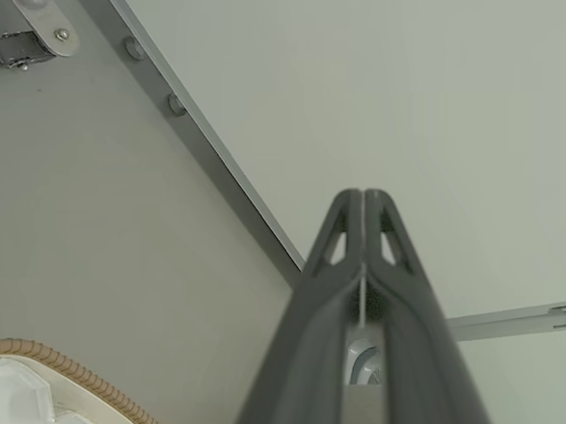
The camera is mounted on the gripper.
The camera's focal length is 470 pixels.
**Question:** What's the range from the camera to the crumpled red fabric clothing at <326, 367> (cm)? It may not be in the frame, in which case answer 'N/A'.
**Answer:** N/A

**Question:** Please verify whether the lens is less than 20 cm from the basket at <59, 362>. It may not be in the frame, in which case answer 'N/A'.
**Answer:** No.

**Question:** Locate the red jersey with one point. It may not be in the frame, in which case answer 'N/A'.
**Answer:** N/A

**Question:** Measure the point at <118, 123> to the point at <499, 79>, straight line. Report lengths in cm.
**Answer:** 51.2

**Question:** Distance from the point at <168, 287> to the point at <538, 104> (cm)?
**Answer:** 55.7

